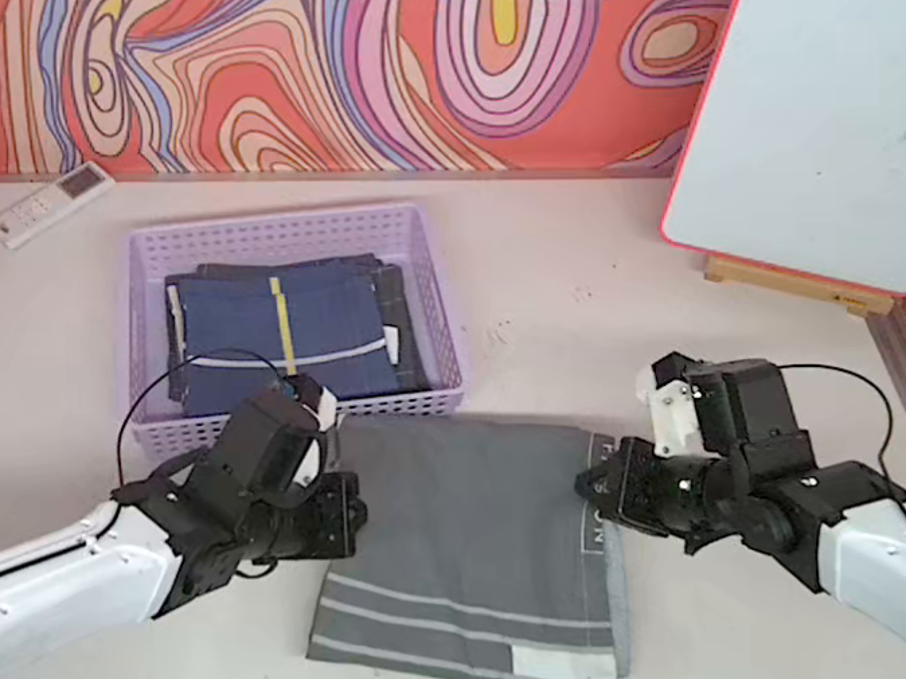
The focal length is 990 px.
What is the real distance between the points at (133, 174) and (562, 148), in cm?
54.5
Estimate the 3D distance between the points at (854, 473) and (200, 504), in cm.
43.6
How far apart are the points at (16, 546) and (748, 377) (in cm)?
49.1
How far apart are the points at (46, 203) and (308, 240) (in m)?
0.327
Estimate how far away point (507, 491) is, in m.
0.883
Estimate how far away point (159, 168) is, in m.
1.254
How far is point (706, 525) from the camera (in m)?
0.734
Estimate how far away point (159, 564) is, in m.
0.594
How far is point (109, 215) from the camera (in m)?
1.188
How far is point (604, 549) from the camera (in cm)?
84.1
